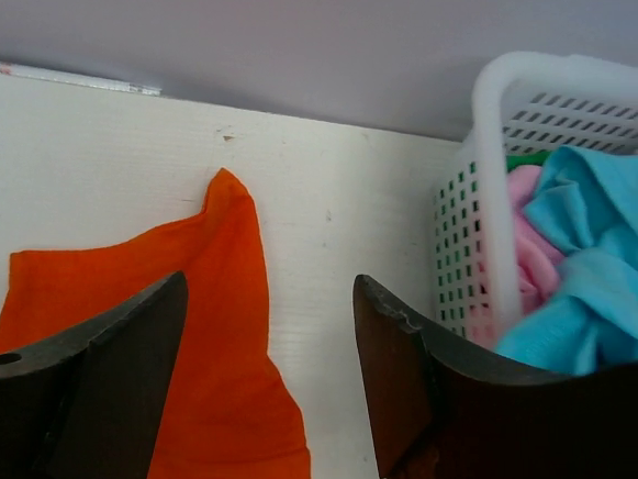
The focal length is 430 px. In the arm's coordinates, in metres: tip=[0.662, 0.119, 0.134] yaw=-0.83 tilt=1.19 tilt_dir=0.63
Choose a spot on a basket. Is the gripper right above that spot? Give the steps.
Basket: at (536, 101)
Spot straight below the gripper: (228, 315)
Offset right in the picture: about 0.151 m
Offset up in the picture: about 0.111 m
Picture right, in the arm's axes = (cos(yaw), sin(yaw)) = (cos(-0.83), sin(-0.83)) = (0.675, -0.738)
Picture up, in the arm's axes = (-sin(yaw), cos(yaw)) = (0.738, 0.675)
Move = offset right * picture right + offset up * picture up = 0.151 * (0.675, -0.738) + 0.111 * (0.738, 0.675) = (0.184, -0.037) m
Target = tip + move = (0.662, 0.119) + (0.184, -0.037) = (0.846, 0.082) m
Length of the move = sqrt(0.184^2 + (-0.037)^2) = 0.188 m
Lined up (within 0.02 m)? 0.188 >= 0.02, so no
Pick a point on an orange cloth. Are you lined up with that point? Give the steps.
Orange cloth: at (232, 438)
Spot straight below the gripper: (228, 315)
Offset right in the picture: about 0.006 m
Offset up in the picture: about -0.065 m
Picture right, in the arm's axes = (cos(yaw), sin(yaw)) = (cos(-0.83), sin(-0.83)) = (0.675, -0.738)
Picture up, in the arm's axes = (-sin(yaw), cos(yaw)) = (0.738, 0.675)
Move = offset right * picture right + offset up * picture up = 0.006 * (0.675, -0.738) + (-0.065) * (0.738, 0.675) = (-0.044, -0.048) m
Target = tip + move = (0.662, 0.119) + (-0.044, -0.048) = (0.618, 0.071) m
Length of the move = sqrt((-0.044)^2 + (-0.048)^2) = 0.065 m
Lined up (within 0.02 m)? 0.065 >= 0.02, so no
